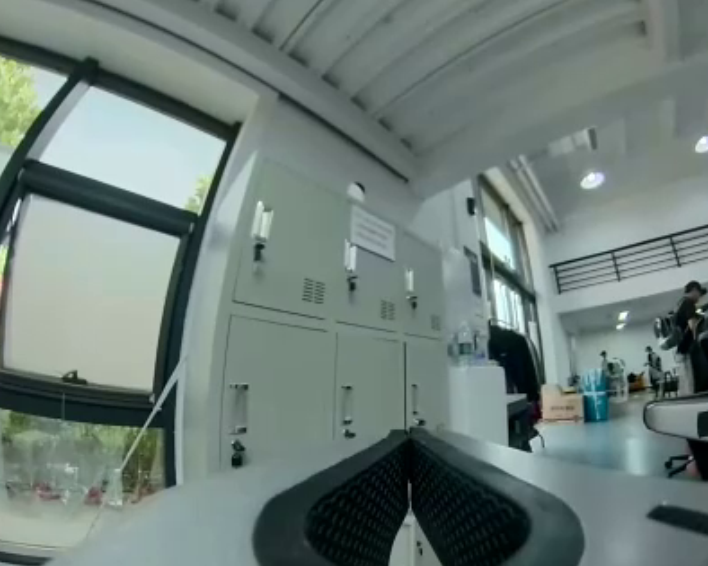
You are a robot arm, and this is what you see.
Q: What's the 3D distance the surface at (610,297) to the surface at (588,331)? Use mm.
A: Around 1244 millimetres.
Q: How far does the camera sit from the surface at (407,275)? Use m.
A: It's roughly 1.023 metres from the lens.
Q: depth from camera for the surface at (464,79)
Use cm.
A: Approximately 135.9 centimetres.
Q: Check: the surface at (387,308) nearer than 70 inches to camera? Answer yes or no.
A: Yes
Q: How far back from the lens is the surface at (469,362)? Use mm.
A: It's about 1159 millimetres away.
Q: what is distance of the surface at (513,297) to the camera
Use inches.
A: Estimated at 153.6 inches.
